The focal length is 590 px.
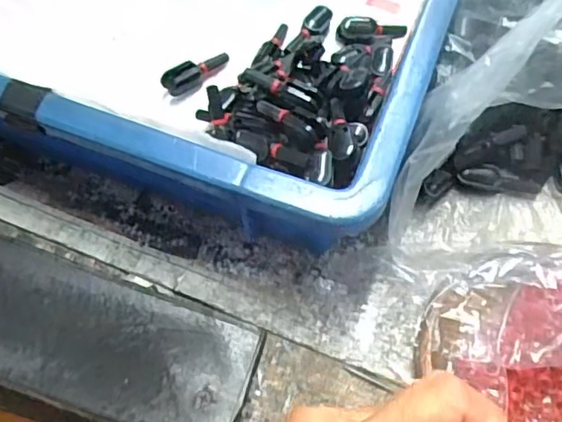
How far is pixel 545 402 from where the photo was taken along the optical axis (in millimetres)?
252

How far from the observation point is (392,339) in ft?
0.901

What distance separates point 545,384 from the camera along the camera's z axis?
0.252 m

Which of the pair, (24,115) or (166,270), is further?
(166,270)

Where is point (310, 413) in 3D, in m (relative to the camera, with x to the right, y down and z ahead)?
(0.009, 0.063, 0.183)

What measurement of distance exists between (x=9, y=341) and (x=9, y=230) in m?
0.065

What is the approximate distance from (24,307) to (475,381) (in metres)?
0.203

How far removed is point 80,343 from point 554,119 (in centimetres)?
25.9

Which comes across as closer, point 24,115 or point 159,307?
point 24,115

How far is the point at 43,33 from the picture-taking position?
0.348 metres

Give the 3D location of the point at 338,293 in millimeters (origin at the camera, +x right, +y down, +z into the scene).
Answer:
(28, 40, 286)

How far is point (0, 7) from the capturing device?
0.357m

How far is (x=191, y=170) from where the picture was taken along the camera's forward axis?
23.0cm

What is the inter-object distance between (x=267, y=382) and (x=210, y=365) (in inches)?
1.10

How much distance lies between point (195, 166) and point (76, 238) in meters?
0.103

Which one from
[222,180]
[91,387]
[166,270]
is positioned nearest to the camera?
[222,180]

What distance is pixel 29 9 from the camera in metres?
0.358

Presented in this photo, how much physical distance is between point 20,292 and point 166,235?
0.241 feet

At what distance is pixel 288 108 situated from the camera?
286 mm

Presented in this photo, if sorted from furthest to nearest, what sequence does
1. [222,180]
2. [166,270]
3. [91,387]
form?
1. [166,270]
2. [91,387]
3. [222,180]

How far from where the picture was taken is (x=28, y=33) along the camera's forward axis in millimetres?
347

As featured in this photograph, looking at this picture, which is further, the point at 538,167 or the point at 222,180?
the point at 538,167

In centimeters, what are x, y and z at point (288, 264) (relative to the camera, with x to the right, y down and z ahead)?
(0.4, 2.7, 29.4)
